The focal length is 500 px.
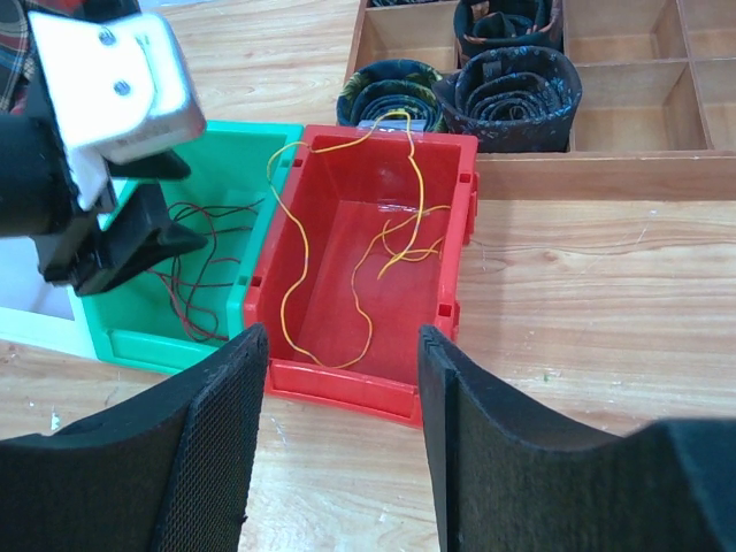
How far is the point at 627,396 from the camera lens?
1.005 ft

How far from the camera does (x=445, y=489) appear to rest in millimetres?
97

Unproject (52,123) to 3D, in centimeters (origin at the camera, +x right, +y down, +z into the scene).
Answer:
(-13.9, -6.7, 21.4)

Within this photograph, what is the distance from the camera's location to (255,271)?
0.980ft

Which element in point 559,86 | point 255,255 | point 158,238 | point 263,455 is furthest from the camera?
point 559,86

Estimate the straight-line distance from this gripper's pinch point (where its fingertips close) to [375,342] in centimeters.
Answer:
20.0

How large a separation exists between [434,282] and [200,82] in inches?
13.20

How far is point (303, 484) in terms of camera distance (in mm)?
316

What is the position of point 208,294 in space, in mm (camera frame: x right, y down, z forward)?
(-125, 15, 387)

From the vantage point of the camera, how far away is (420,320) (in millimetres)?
348

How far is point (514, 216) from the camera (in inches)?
14.73

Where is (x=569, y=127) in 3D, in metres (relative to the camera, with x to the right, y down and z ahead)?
(0.137, -0.101, 0.334)

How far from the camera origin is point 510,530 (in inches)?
2.39

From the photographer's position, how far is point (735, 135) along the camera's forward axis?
0.368 metres

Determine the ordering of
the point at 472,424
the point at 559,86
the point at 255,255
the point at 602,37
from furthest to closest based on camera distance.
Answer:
the point at 602,37
the point at 559,86
the point at 255,255
the point at 472,424

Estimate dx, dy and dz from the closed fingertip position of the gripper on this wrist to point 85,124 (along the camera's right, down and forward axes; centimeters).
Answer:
(-9.2, -7.2, 2.3)

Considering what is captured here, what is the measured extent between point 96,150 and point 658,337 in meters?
0.332

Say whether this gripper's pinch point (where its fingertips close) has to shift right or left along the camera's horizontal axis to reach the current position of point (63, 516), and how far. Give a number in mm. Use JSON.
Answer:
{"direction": "left", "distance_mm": 25}

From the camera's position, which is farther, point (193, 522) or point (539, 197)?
point (539, 197)

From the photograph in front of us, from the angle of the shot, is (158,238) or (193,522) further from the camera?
(158,238)

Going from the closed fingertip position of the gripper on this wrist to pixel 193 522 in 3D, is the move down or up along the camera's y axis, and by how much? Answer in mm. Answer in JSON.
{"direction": "down", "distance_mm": 22}

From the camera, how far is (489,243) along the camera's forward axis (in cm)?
36.8

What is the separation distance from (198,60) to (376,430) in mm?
428

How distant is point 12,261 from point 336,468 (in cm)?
30.7

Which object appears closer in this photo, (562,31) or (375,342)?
(375,342)

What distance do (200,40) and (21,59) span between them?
206 millimetres

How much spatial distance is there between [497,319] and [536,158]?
113 mm
